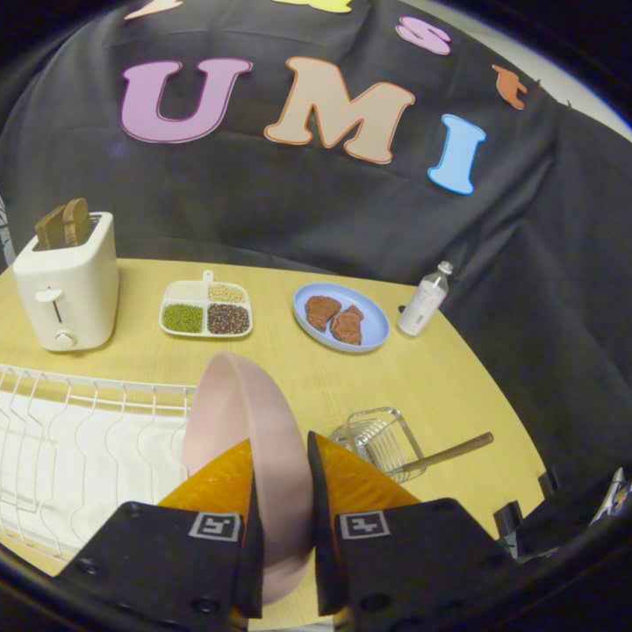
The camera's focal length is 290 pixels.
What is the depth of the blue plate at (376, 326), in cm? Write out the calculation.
Physical span: about 21.3 cm
Edge pixels: (293, 302), (388, 334)
Span in the image = sqrt((388 - 293)^2 + (334 - 302)^2) = 100 px
Distance from the camera = focal length * physical span / span in the image = 290 * 21.3 / 100 = 61.8 cm
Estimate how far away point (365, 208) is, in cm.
76.0
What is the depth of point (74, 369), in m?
0.328
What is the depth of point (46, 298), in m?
0.253
